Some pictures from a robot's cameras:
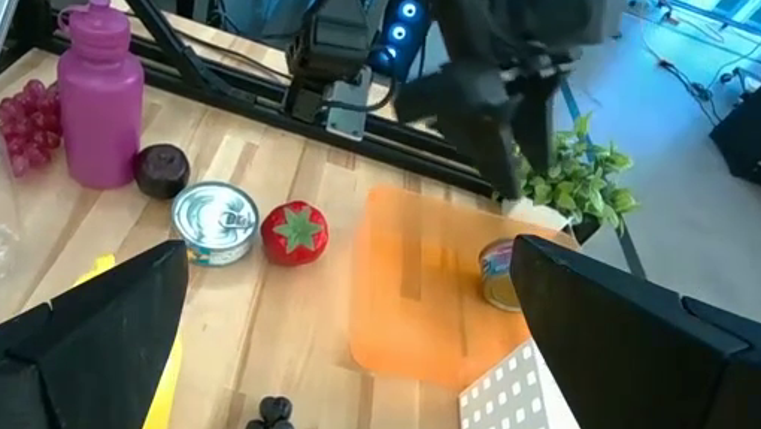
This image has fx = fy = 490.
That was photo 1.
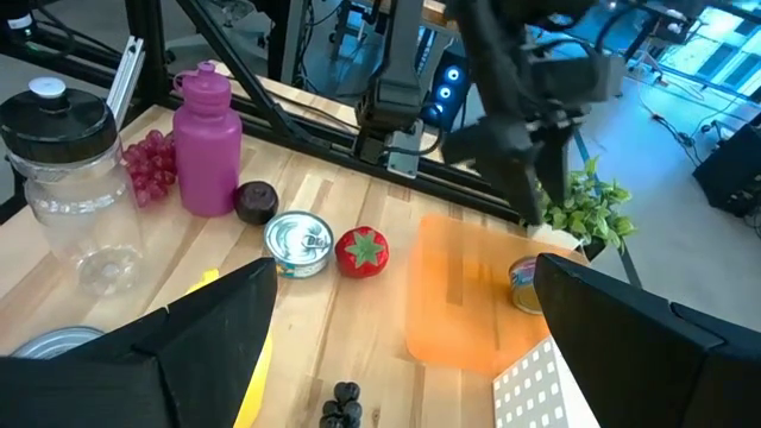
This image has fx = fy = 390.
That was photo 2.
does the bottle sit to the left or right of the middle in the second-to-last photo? left
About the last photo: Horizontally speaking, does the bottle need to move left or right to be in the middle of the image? right
